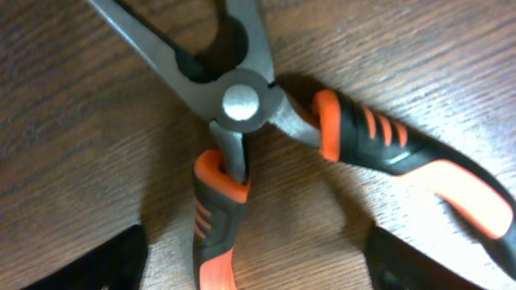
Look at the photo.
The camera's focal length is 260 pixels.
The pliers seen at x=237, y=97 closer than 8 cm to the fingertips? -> Yes
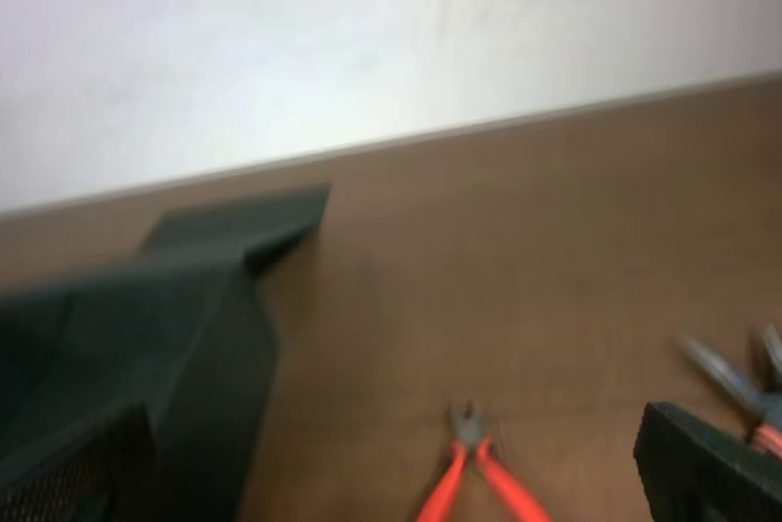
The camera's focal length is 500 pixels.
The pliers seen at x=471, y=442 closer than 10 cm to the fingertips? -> No
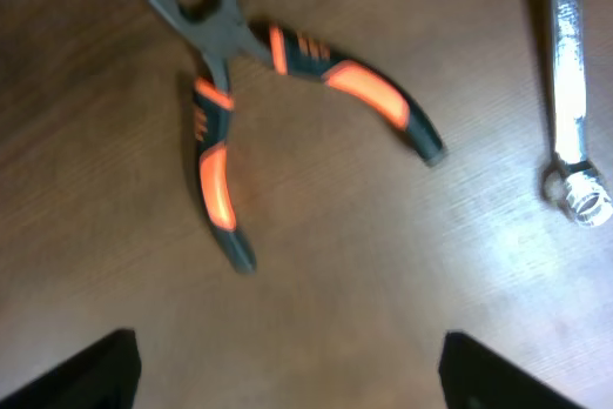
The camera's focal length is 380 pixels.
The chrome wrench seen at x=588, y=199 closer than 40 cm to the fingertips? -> Yes
